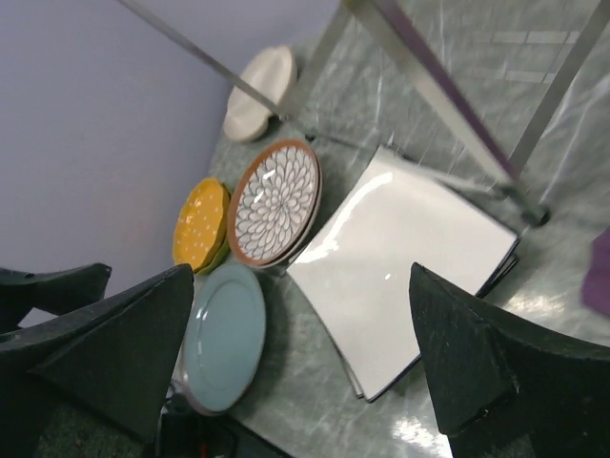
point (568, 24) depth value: 39 cm
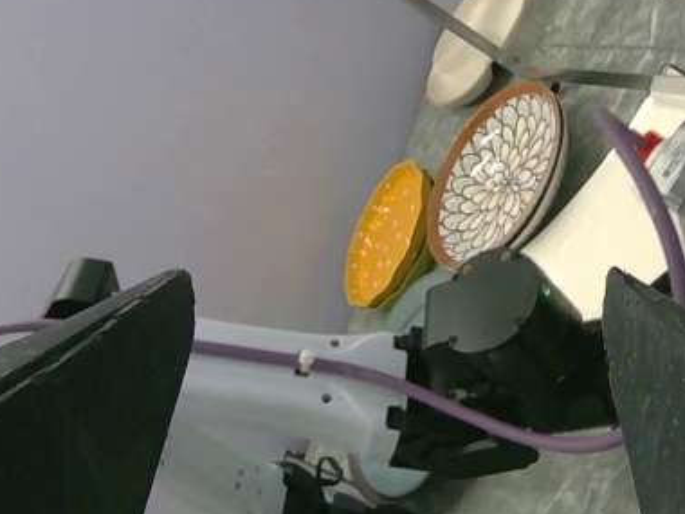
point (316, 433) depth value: 41 cm
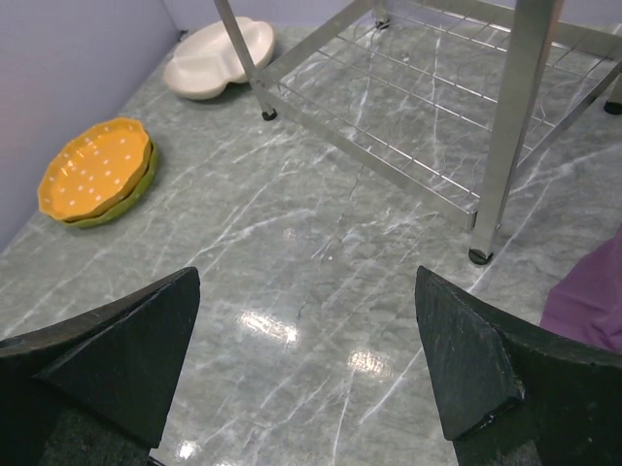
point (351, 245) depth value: 44 cm
